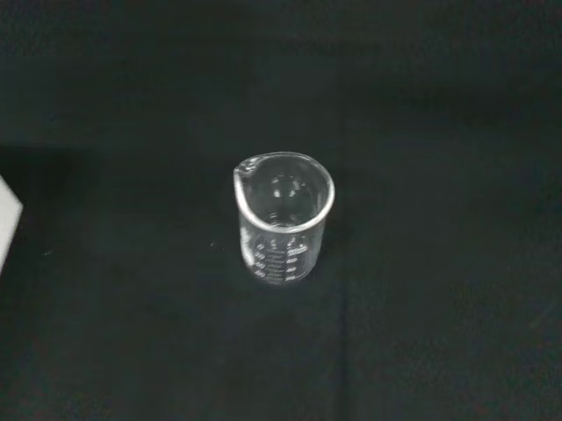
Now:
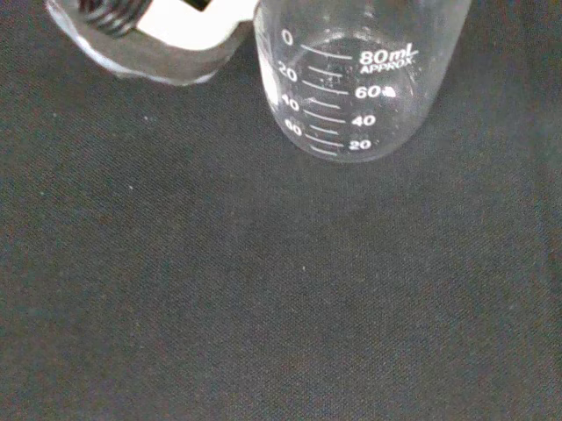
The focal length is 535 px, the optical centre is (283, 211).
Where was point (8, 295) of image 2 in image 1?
[77, 365]
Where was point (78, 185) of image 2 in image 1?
[116, 311]
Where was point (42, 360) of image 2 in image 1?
[91, 397]
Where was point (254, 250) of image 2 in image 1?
[199, 346]
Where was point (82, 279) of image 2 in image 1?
[114, 358]
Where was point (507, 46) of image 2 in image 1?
[334, 246]
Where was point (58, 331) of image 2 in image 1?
[100, 384]
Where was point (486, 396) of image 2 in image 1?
out of view
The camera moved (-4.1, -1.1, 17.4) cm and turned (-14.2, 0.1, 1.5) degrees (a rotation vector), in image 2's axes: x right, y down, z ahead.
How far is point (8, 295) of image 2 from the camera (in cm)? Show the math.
Match in image 1: (77, 365)
Lens distortion: small
With the camera's turn undone = (77, 365) rotated by (14.2, -0.1, -1.5) degrees = (86, 233)
Shift in x = 86 - 8 = 78 px
Pixels from centre = 86 - 283 = -197 px
Depth = (focal length × move right - pixels from centre × move ahead) / shift = (535 × (-4.1) - (-197) × 17.4) / 78 = (-2193.5 - (-3427.8)) / 78 = 1234.3 / 78 = 15.8 cm
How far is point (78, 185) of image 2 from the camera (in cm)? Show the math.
Match in image 1: (116, 311)
Lens distortion: small
With the camera's turn undone = (116, 311) rotated by (14.2, -0.1, -1.5) degrees = (119, 182)
Shift in x = 119 - 78 = 41 px
Pixels from centre = 119 - 283 = -164 px
Depth = (focal length × move right - pixels from centre × move ahead) / shift = (535 × (-4.1) - (-164) × 17.4) / 41 = (-2193.5 - (-2853.6)) / 41 = 660.1 / 41 = 16.1 cm
